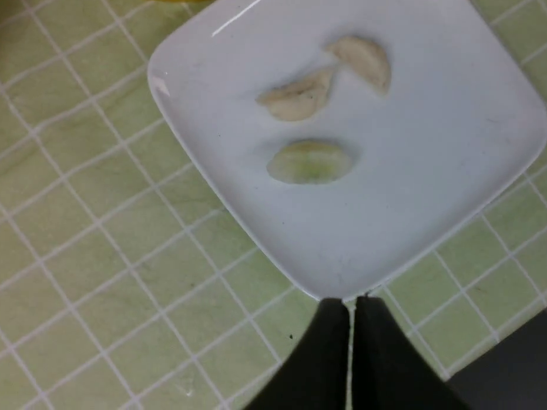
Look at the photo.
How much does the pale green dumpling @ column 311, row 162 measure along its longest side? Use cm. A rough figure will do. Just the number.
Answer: 6
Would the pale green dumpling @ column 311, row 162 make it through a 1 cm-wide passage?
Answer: No
